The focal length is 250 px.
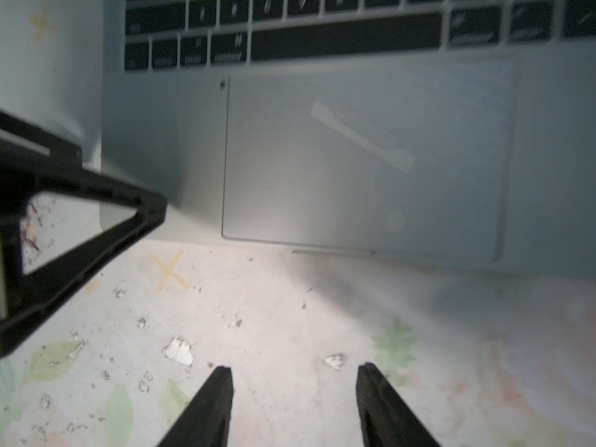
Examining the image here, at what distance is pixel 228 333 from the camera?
0.488 feet

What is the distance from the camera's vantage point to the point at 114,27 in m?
0.151

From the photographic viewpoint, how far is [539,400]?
0.119m

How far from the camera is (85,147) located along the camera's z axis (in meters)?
0.167

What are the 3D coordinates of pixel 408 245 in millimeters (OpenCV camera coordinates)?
(55, 10, 126)

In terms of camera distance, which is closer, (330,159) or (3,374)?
(330,159)

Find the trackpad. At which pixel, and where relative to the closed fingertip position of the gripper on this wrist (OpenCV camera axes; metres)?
(363, 155), offset (0.036, -0.085, 0.035)

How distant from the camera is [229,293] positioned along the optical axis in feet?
0.484

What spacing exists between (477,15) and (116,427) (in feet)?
1.006

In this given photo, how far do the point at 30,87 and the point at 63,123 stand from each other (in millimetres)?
38

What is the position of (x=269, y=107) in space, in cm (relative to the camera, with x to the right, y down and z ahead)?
(-1.5, -5.8, 13.6)

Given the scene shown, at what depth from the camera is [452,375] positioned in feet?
0.409

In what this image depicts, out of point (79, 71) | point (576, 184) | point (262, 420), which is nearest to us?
point (576, 184)

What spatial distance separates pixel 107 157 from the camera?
155 mm

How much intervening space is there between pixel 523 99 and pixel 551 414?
135mm

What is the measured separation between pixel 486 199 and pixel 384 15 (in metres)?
0.094

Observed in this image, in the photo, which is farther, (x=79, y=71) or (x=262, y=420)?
(x=79, y=71)

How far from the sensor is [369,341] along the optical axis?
0.132 m
